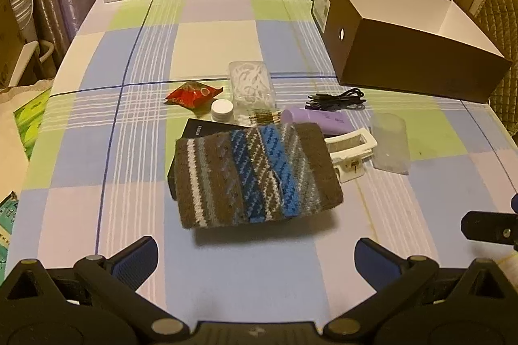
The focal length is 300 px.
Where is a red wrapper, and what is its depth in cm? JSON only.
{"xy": [188, 95], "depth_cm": 37.5}
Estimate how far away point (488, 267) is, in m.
0.072
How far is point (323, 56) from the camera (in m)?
0.487
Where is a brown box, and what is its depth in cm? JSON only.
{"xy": [389, 33], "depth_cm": 36.2}
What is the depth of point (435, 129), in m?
0.412
